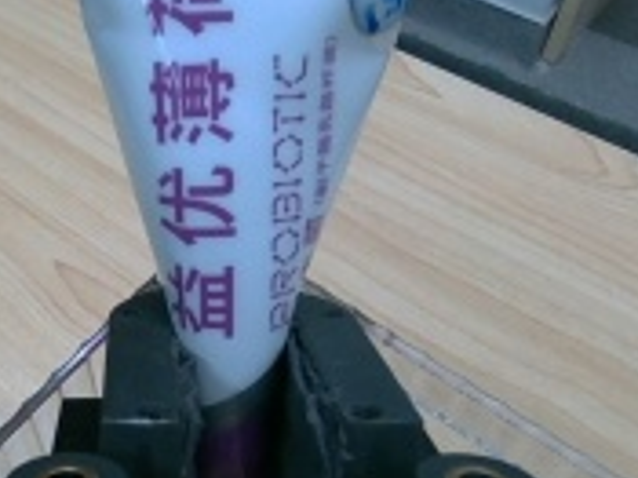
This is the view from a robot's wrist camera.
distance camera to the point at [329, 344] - 0.090 m
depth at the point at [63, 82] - 0.330 m
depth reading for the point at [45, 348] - 0.240 m
